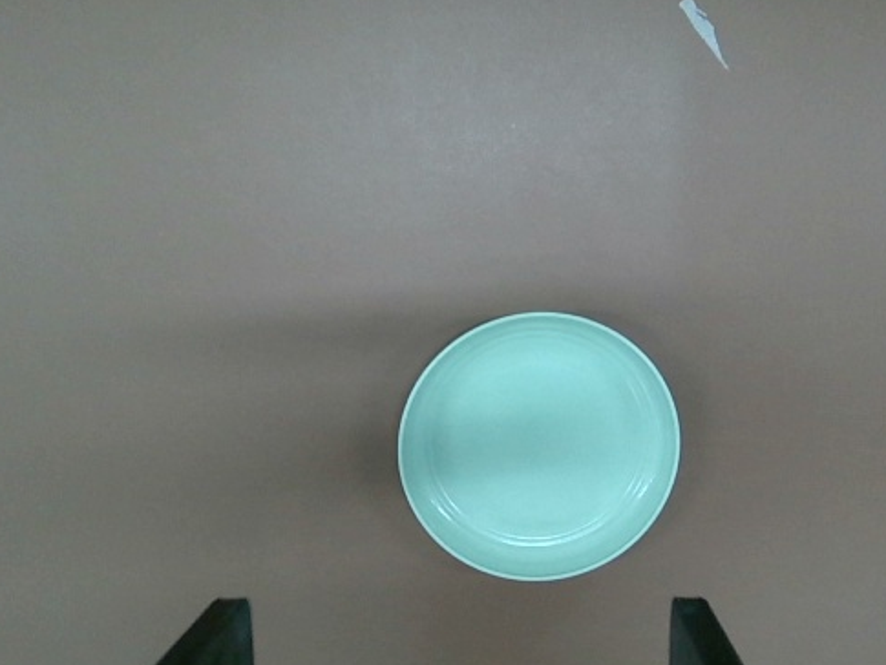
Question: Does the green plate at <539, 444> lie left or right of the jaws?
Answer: right

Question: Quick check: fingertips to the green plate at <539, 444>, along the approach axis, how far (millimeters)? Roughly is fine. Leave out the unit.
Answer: 353

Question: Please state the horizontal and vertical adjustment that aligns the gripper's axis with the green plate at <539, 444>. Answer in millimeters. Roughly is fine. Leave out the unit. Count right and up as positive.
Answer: 33, -41

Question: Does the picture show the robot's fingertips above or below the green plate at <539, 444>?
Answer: below

